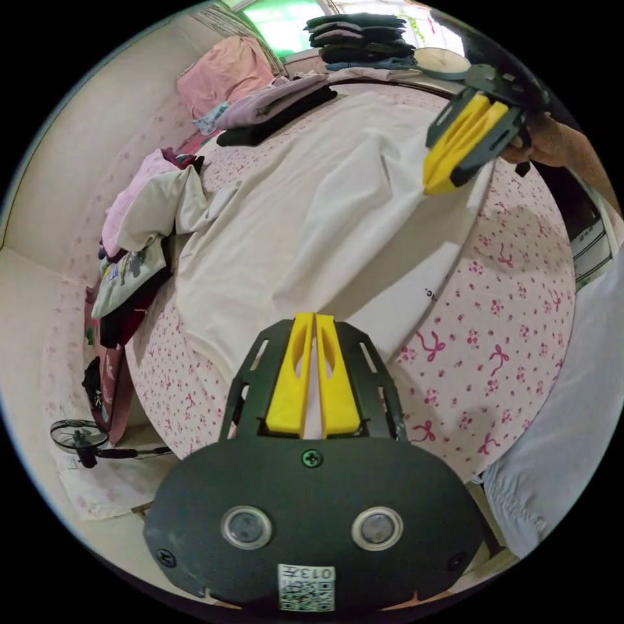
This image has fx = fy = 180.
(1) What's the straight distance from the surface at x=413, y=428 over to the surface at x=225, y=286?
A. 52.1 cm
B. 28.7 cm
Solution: B. 28.7 cm
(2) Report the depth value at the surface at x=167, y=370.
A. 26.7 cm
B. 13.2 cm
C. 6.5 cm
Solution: A. 26.7 cm
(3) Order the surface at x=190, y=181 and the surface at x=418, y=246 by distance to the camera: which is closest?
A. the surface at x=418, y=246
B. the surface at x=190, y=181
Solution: A. the surface at x=418, y=246
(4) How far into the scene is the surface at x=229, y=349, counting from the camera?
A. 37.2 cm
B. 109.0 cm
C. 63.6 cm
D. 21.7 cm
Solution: D. 21.7 cm
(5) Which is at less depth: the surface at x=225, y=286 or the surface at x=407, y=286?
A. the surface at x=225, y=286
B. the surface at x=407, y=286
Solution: B. the surface at x=407, y=286
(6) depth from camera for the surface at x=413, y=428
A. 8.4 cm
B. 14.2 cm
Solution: B. 14.2 cm
